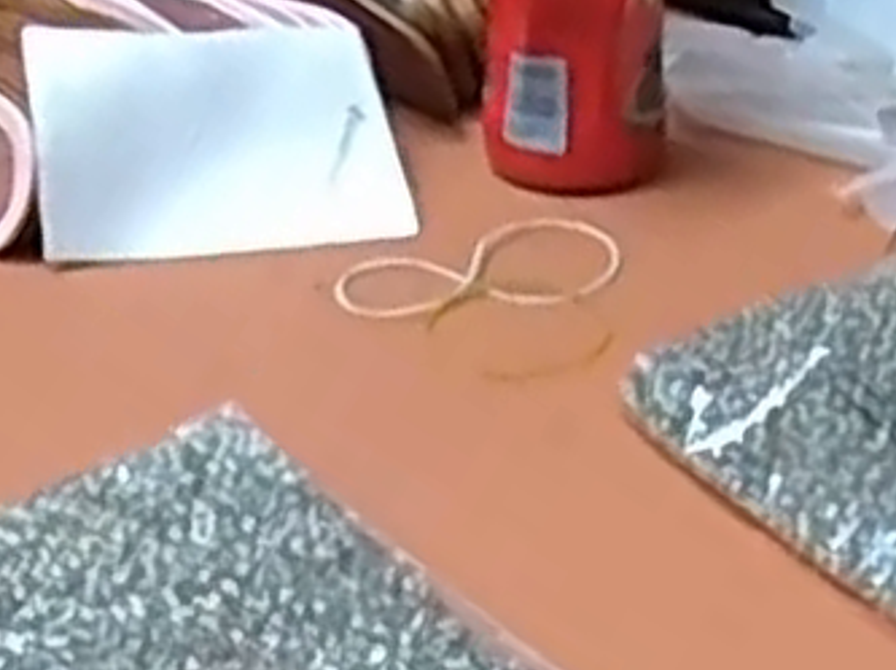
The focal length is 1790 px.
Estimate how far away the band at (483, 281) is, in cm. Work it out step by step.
Edges: (332, 287), (625, 254)
Real size ≈ 9.7 cm
Size in the image = sqrt((625 - 332)^2 + (287 - 254)^2) = 295 px
Distance = focal length * real size / size in the image = 1790 * 9.7 / 295 = 58.9 cm
